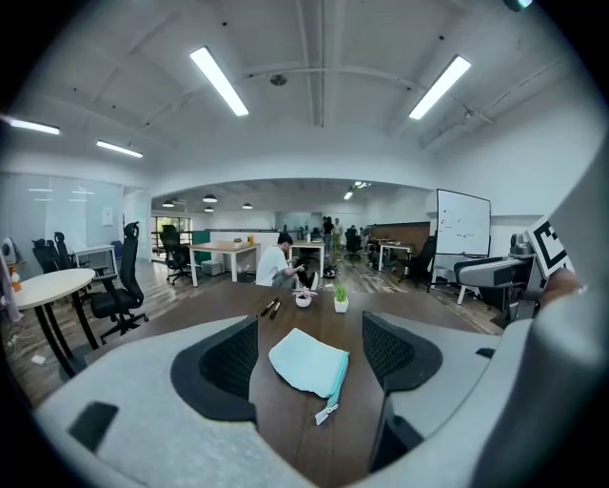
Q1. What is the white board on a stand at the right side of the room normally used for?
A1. It is used for writing and drawing notes or ideas that can be wiped off later.

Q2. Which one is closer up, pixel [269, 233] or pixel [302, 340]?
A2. pixel [302, 340]

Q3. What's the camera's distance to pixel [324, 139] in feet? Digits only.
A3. 8.7

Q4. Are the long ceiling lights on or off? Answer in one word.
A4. On

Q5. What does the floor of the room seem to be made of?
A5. Wood or wood-look planks

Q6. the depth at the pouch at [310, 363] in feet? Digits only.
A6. 0.9

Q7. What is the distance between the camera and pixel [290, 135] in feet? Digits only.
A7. 8.8

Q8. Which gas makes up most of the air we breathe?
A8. Nitrogen

